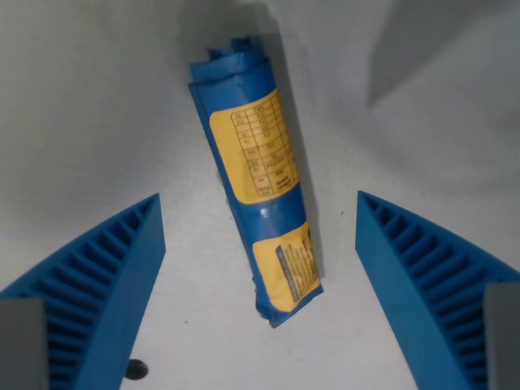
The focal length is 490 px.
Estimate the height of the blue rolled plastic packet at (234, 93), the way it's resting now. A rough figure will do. Roughly 3 cm
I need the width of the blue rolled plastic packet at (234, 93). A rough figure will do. Roughly 4 cm
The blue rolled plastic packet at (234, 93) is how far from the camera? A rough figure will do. Roughly 22 cm
